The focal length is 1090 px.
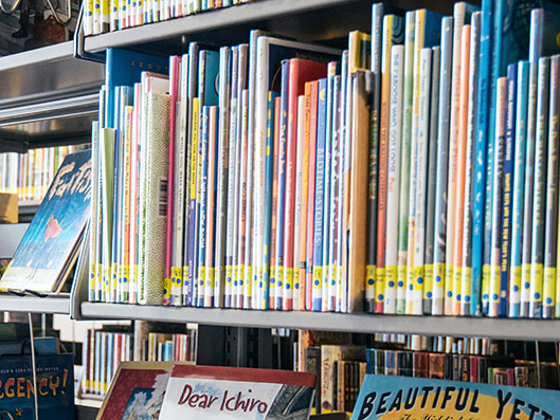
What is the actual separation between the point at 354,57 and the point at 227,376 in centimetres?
49

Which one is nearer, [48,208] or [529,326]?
[529,326]

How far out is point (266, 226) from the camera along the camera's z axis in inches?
45.6

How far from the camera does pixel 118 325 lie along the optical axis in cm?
480

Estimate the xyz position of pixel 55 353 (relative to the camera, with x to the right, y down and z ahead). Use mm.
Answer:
(-367, 236, 1763)

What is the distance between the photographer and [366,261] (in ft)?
3.55

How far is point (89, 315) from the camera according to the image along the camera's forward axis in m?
1.32

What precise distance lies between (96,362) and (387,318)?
3781 mm

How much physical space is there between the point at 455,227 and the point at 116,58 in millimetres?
532

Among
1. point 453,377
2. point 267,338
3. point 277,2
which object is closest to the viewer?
point 277,2

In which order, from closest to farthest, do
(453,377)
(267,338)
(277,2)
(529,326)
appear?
1. (529,326)
2. (277,2)
3. (267,338)
4. (453,377)

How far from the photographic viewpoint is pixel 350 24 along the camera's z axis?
126 cm

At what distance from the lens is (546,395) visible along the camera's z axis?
1.16 m

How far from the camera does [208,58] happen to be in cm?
123

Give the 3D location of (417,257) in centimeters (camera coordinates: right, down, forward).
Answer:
(13, 4, 104)

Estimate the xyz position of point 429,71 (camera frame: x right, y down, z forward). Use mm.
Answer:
(138, -129, 1037)

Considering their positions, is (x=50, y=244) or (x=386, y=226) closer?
(x=386, y=226)

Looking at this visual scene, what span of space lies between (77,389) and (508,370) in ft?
11.3

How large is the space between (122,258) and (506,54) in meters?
0.52

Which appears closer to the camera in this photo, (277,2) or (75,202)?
(277,2)

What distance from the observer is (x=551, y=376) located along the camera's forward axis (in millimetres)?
1259

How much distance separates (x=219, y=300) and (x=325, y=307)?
15 cm

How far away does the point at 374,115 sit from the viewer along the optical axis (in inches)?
42.5
